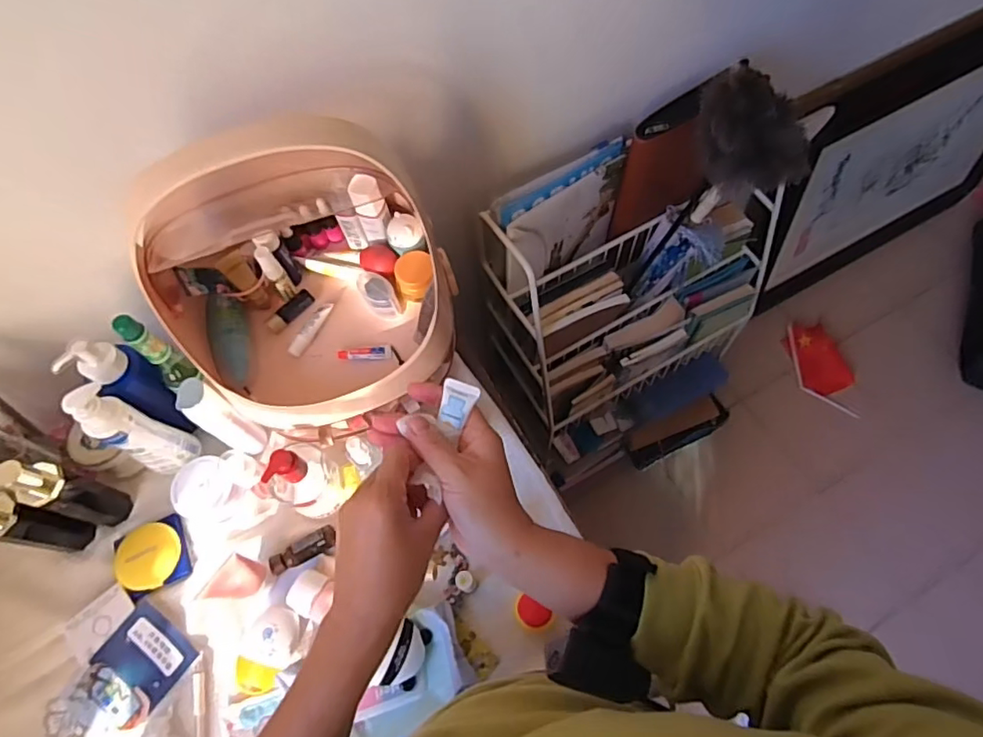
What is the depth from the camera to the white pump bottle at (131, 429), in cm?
67.1
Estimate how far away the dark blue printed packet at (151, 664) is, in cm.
66.5
